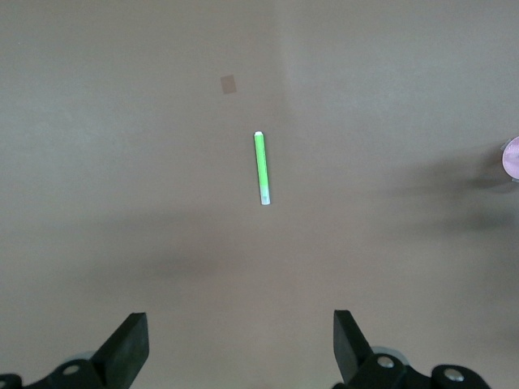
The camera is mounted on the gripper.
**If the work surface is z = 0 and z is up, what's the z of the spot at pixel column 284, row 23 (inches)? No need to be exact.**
~0 inches

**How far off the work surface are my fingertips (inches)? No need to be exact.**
~17 inches

